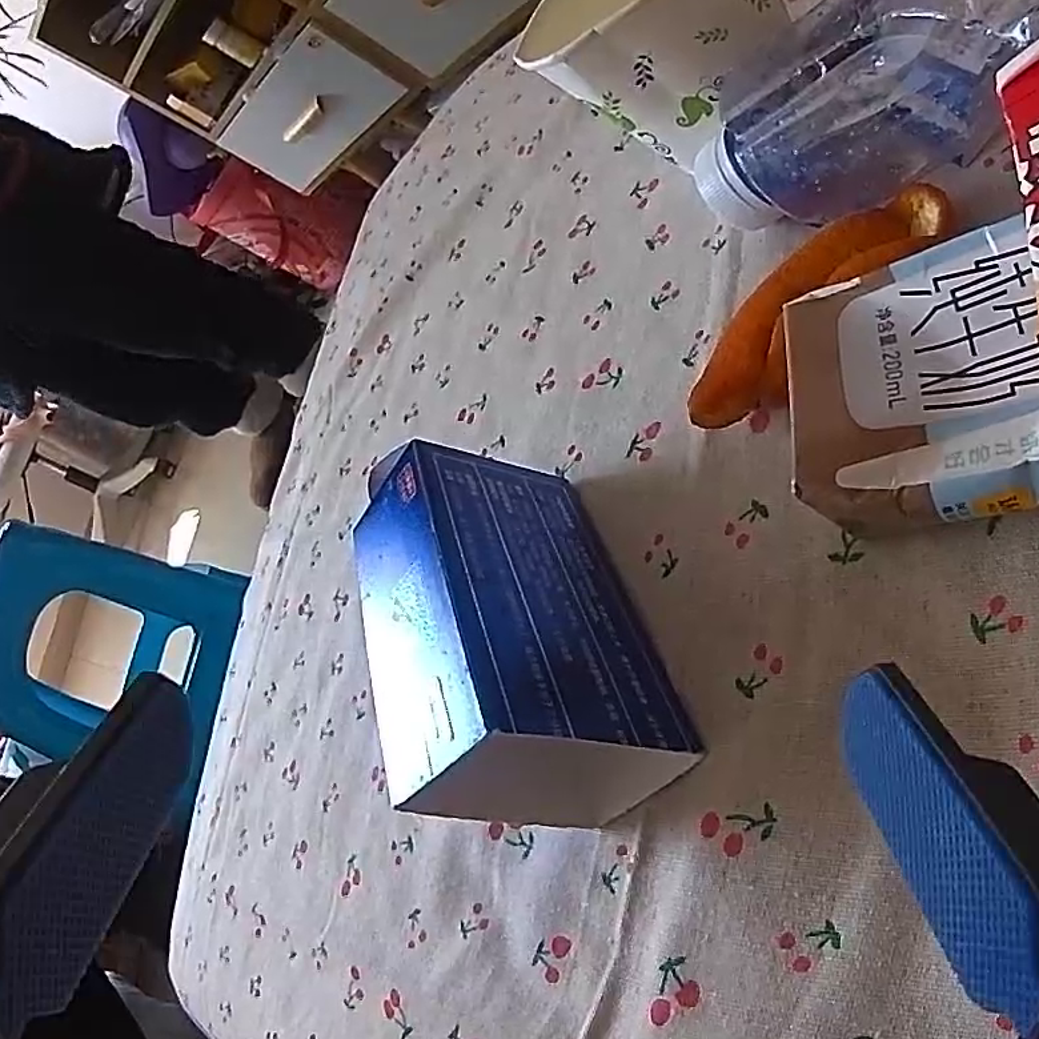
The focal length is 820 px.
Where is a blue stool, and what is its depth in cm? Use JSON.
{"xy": [39, 566], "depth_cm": 95.7}
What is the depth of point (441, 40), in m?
1.022
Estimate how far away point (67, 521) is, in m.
2.417
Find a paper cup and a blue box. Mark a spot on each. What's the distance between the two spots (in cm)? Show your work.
Paper cup: pixel (645, 31), depth ≈ 20.8 cm
Blue box: pixel (526, 698), depth ≈ 17.1 cm
Difference across the image ≈ 17.5 cm
Depth difference = 20.8 - 17.1 = 3.7 cm
Total distance = sqrt(difference across the image^2 + depth difference^2) = sqrt(17.5^2 + 3.7^2) = 17.9 cm
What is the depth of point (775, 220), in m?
0.230
